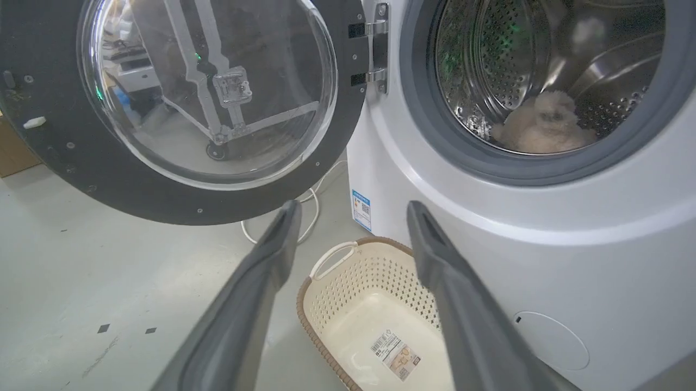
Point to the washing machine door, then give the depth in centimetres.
(162, 201), 36.5 cm
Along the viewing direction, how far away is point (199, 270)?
About 70.9 cm from the camera.
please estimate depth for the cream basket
I'd say 59.0 cm.
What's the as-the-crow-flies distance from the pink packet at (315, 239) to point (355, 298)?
I can't spot any pink packet.
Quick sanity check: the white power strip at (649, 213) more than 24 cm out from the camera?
I can't see the white power strip here.
